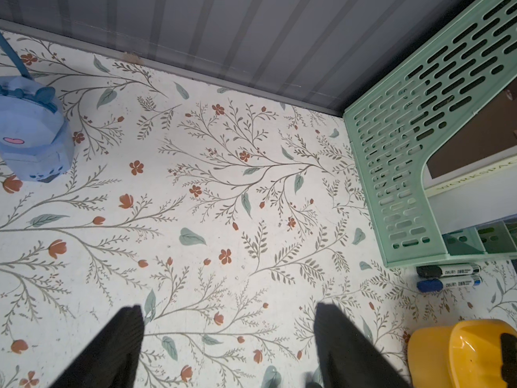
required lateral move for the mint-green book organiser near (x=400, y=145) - Right
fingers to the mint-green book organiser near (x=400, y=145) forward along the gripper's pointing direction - 11.4 inches
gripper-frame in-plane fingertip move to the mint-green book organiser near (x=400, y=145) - 9.9 inches right, 2.2 inches down
